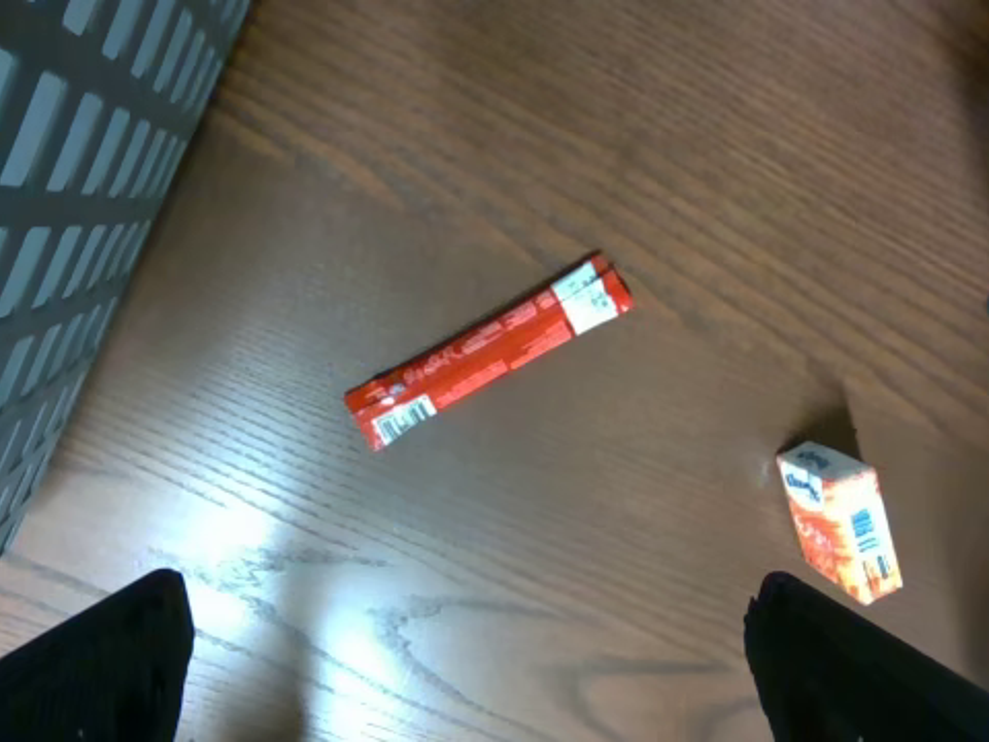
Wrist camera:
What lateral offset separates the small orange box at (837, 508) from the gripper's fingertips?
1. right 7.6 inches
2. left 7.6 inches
1. right 7.6 inches
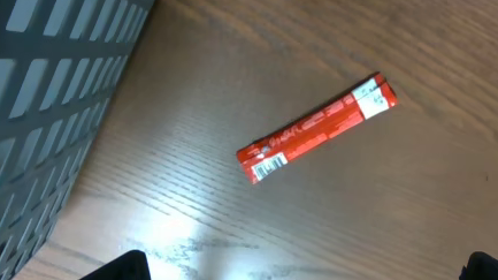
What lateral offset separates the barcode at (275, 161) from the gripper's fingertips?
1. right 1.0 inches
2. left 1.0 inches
2. left 1.0 inches
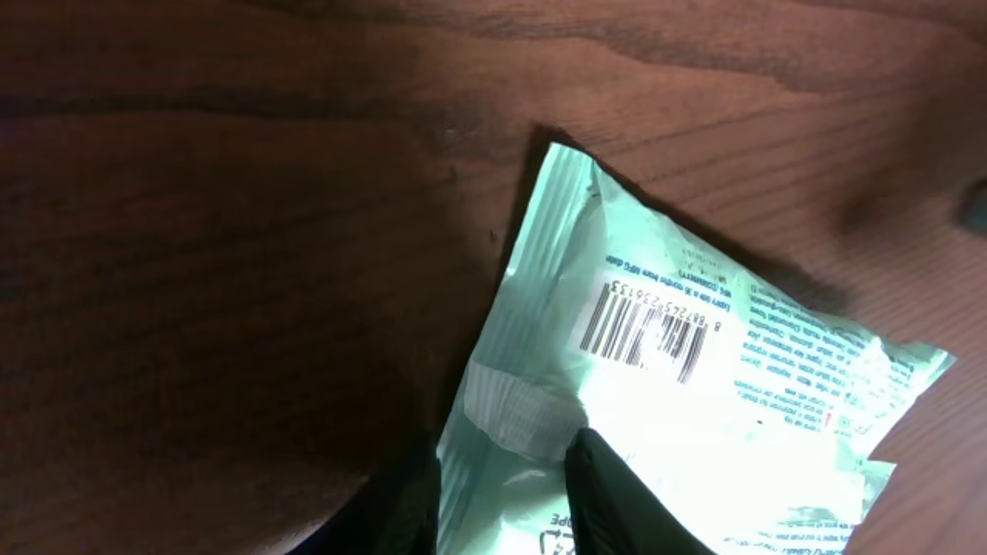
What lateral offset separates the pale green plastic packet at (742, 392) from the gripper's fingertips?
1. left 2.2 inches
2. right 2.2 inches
2. right 2.2 inches
